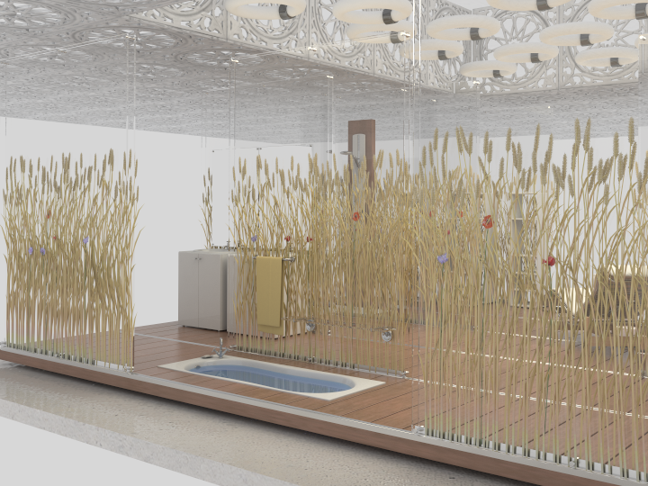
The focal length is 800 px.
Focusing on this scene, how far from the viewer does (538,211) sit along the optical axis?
410cm

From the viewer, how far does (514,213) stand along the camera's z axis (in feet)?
13.7

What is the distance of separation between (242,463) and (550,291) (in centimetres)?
194

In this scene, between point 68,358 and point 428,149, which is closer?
point 428,149

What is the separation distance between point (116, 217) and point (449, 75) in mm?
2958

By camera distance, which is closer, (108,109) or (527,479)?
(527,479)

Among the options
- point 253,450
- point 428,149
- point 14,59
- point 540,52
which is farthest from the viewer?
point 14,59

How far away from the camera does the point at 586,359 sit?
399 centimetres

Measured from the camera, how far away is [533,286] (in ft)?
13.6

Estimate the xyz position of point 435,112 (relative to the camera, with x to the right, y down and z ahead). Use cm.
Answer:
(61, -72, 443)

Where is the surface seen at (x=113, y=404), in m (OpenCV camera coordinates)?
(-1.53, 1.18, 5.81)

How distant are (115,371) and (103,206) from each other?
4.23 feet

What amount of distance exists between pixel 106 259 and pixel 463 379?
3.09 meters

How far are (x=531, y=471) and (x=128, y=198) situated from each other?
11.6 feet

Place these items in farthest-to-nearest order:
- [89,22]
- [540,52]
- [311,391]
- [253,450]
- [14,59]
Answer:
[14,59]
[89,22]
[311,391]
[253,450]
[540,52]

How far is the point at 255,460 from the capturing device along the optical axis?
15.1 ft

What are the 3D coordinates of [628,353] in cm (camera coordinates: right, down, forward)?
(143, 51, 387)

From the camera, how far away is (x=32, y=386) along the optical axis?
6327 millimetres

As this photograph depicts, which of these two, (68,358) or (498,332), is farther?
(68,358)

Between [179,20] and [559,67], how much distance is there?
3.78m

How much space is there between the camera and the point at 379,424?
15.8 feet

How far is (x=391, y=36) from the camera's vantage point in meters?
6.03

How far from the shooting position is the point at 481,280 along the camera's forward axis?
4.30 metres
